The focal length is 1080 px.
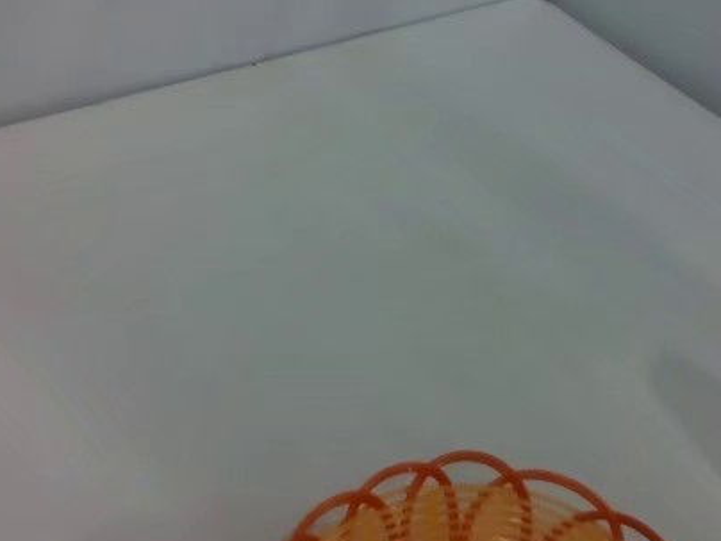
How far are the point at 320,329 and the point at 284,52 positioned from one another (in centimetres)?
23.3

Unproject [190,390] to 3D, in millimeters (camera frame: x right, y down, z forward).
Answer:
(-64, 45, 406)

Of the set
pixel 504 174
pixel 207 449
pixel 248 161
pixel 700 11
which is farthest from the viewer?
pixel 700 11

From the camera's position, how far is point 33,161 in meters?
0.47

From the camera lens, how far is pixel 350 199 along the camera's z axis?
552 millimetres

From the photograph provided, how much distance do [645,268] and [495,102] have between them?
6.29 inches

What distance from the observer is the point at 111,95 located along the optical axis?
1.755ft

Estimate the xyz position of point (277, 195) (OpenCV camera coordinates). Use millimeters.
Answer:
(-40, -36, 528)

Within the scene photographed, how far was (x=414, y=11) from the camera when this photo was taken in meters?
0.74

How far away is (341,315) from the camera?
1.565 feet

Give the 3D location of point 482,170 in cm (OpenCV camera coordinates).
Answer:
(7.1, -5.8, 63.3)

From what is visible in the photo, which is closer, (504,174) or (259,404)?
(259,404)

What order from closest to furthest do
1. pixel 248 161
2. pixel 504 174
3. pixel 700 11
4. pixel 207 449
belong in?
pixel 207 449, pixel 248 161, pixel 504 174, pixel 700 11

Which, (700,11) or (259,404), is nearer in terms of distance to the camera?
(259,404)

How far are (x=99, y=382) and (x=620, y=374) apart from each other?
0.857 feet

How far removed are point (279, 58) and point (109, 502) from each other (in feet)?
1.14

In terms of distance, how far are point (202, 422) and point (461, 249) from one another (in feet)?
0.68

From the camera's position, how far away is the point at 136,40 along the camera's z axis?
1.707 feet

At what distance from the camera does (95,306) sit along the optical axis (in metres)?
0.42

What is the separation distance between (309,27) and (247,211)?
0.18m

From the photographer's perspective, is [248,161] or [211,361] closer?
[211,361]

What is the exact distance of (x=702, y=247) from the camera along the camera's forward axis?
0.67 metres

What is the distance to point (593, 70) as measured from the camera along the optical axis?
0.83 meters
